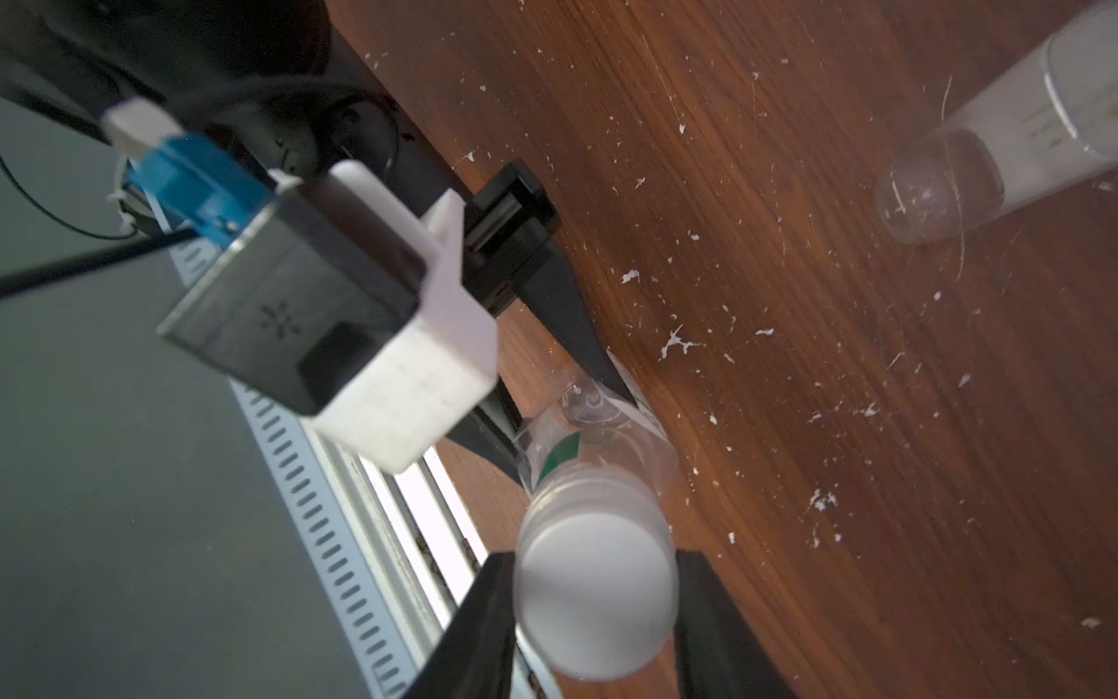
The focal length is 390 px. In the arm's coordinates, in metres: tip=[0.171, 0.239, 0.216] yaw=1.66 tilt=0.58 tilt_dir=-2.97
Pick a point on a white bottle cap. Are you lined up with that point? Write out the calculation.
White bottle cap: at (597, 599)
Going straight down, the gripper lands at: (581, 575)
Offset right in the image ≈ 0.004 m
Offset up in the image ≈ 0.001 m
Image right, in the arm's axes = (cos(yaw), sin(yaw)) = (cos(1.66), sin(1.66)) = (-0.089, 0.996)
Image up, in the arm's axes = (-sin(yaw), cos(yaw)) = (-0.996, -0.089)
Move = offset right · image right + offset up · image up = 0.004 · (-0.089, 0.996) + 0.001 · (-0.996, -0.089) = (-0.001, 0.004) m
Goal = tip + move = (0.171, 0.239) + (-0.001, 0.004) = (0.170, 0.243) m
Length of the move = √((-0.001)² + 0.004²) = 0.004 m
Lined up (within 0.02 m)? 0.004 < 0.02, so yes
